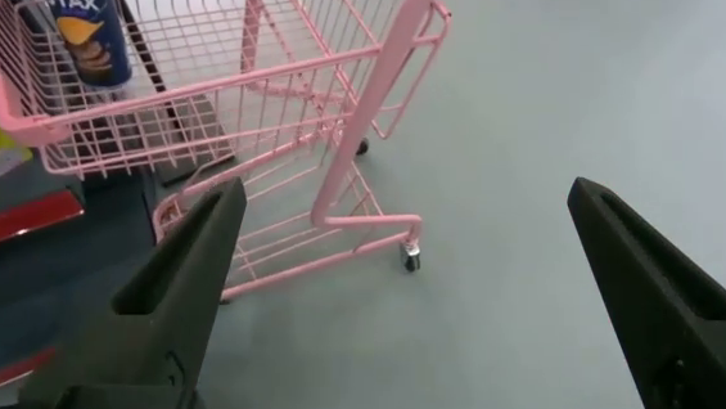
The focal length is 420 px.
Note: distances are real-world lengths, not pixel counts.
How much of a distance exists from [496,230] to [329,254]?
494mm

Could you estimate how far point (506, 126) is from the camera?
1.407 m

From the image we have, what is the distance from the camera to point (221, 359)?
0.995m

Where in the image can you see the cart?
(387, 91)

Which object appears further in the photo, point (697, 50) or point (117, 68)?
point (697, 50)

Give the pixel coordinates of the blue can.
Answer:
[85, 34]

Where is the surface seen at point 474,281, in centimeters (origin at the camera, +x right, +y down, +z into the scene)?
(30.4, 21.1, 114.0)

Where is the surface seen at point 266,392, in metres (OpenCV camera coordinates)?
(-0.223, 0.437, 0.971)

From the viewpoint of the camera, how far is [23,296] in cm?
91.2

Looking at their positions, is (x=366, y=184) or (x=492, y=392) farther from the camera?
(x=366, y=184)

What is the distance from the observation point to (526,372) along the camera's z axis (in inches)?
40.76

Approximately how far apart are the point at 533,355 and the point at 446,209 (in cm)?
45.3

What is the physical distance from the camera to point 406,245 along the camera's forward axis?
1.074m

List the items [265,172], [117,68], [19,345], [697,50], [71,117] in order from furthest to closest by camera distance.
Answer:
[697,50], [265,172], [19,345], [117,68], [71,117]

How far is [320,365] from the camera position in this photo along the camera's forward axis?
3.290ft

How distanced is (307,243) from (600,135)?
109.4cm

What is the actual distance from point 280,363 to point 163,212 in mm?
460

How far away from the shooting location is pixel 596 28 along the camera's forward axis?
67.71 inches

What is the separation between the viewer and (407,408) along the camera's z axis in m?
0.974
